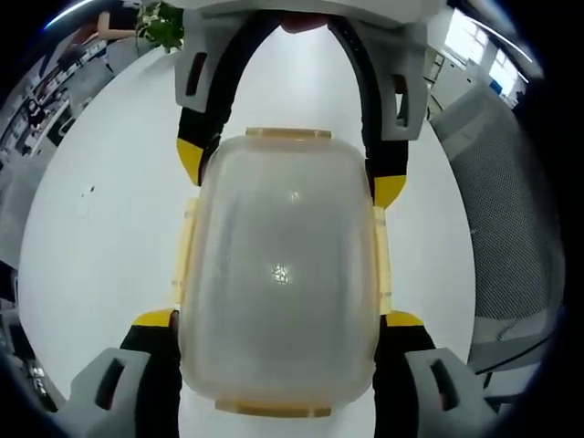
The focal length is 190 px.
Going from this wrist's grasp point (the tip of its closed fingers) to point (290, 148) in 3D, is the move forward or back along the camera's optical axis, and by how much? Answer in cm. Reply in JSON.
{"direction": "forward", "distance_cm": 2.3}

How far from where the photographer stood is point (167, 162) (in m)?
0.209

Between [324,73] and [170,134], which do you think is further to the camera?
[324,73]

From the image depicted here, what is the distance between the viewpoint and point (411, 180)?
204 mm

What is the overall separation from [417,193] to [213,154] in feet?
0.735

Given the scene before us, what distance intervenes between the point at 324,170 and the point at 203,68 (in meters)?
0.114

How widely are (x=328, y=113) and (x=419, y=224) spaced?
0.192m

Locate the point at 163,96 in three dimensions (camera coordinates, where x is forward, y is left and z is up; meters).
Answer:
(0.282, 0.263, 0.267)

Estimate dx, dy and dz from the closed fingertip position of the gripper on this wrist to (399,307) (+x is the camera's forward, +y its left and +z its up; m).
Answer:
(0.025, -0.110, -0.032)

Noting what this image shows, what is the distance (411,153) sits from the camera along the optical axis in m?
0.221

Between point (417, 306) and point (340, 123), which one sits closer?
point (417, 306)

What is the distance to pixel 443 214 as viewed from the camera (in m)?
0.187

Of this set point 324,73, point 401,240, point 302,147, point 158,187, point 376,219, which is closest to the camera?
point 376,219

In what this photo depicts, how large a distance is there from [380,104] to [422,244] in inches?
6.59

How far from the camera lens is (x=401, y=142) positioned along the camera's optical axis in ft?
0.267

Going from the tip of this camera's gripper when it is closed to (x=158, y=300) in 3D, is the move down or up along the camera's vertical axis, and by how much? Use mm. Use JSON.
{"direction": "down", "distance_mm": 28}

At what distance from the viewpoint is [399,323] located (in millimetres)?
78

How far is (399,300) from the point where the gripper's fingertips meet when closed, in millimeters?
116

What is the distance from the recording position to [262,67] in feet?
1.011

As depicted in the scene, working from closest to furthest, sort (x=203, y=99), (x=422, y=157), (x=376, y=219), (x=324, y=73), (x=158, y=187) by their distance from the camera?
(x=203, y=99), (x=376, y=219), (x=158, y=187), (x=422, y=157), (x=324, y=73)

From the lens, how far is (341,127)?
232mm

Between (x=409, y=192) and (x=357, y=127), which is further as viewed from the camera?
(x=357, y=127)

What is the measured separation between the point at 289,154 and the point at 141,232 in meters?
0.181

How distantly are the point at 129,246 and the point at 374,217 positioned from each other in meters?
0.248

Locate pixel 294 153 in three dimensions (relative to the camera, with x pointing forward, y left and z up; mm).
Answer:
(149, -6, 54)

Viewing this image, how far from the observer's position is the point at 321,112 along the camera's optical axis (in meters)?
0.243

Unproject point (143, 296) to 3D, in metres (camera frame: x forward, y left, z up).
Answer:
(0.148, 0.149, -0.077)
